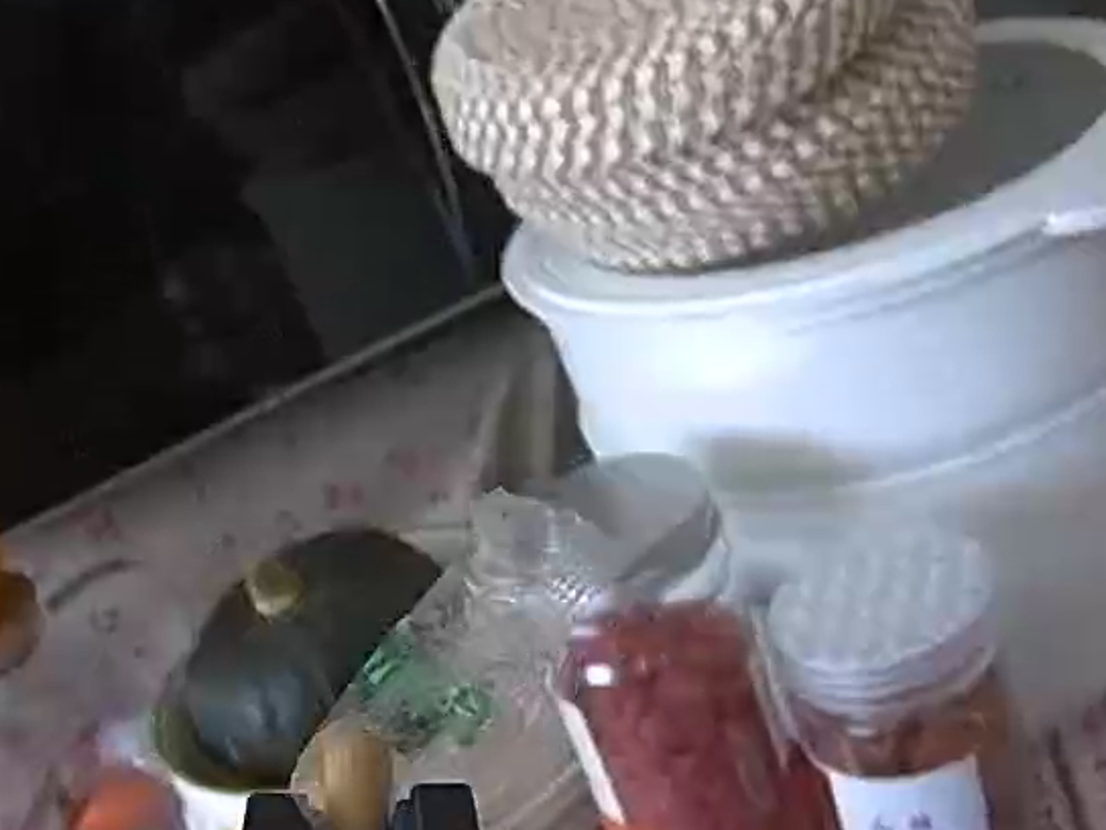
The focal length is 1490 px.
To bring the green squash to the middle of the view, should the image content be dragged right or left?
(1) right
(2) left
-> (1) right
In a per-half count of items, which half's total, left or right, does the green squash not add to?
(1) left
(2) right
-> (2) right
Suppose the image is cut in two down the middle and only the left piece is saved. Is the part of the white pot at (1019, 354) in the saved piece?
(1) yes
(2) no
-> (2) no
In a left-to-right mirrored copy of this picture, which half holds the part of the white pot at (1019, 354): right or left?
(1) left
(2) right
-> (1) left
